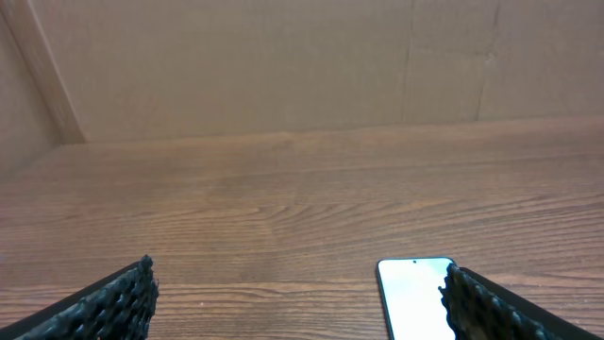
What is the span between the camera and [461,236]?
0.337 m

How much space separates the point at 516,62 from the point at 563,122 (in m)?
0.143

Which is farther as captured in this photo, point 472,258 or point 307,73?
point 307,73

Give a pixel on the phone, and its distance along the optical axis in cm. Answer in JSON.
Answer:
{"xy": [411, 297], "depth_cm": 27.6}

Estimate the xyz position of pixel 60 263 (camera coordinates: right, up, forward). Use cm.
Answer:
(-28.0, -10.8, 35.1)

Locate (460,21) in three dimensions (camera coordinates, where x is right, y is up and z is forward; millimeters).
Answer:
(270, 257, 522)

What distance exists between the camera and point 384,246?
1.095 feet

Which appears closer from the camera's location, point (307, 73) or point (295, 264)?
point (295, 264)

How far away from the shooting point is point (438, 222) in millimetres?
359

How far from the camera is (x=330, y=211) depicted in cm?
39.5

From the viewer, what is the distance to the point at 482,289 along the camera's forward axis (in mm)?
77

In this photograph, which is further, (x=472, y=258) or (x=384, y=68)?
(x=384, y=68)

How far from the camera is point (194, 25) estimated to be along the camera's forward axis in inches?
21.28

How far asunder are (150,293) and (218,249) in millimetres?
267

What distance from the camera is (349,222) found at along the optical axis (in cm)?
37.2

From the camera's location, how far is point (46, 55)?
0.578 metres

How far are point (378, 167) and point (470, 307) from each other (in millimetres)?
403

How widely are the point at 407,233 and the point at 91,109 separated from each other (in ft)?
2.147
